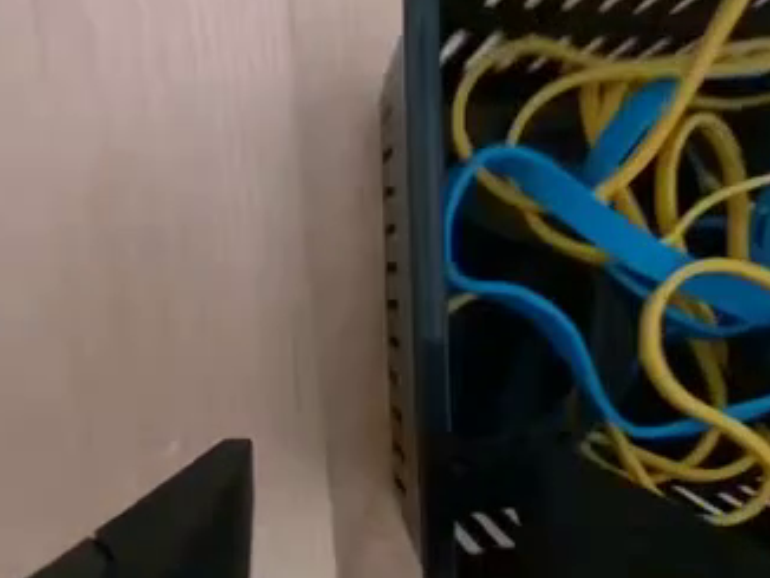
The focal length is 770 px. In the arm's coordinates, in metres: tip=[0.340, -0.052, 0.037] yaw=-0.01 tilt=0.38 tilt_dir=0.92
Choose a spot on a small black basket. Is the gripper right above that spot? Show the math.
Small black basket: pixel (414, 277)
Going straight down, the gripper lands at: (397, 472)
Offset right in the picture ≈ 0.000 m
Offset up in the picture ≈ 0.028 m
Picture right, in the arm's axes = (cos(yaw), sin(yaw)) = (cos(-0.01), sin(-0.01)) = (1.000, -0.010)
Picture up, in the arm's axes = (-sin(yaw), cos(yaw)) = (0.010, 1.000)
Move = offset right × picture right + offset up × picture up = 0.000 × (1.000, -0.010) + 0.028 × (0.010, 1.000) = (0.000, 0.028) m
Target = tip + move = (0.340, -0.052) + (0.000, 0.028) = (0.340, -0.024) m
Length of the move = √(0.000² + 0.028²) = 0.028 m
Lined up (within 0.02 m)? 0.028 ≥ 0.02, so no
